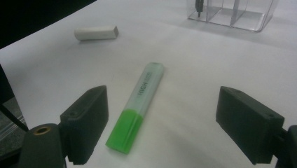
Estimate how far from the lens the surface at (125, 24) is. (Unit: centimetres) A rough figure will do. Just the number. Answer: 33
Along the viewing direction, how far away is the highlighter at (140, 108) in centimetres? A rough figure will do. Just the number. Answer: 17
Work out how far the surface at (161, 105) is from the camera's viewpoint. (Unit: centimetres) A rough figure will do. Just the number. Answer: 18
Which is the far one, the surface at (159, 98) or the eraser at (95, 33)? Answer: eraser at (95, 33)
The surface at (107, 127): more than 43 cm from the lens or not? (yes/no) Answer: no
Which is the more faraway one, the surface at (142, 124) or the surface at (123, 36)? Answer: surface at (123, 36)
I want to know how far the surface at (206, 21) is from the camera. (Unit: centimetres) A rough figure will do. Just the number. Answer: 27
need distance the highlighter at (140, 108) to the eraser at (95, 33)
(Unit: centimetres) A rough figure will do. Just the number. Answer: 21
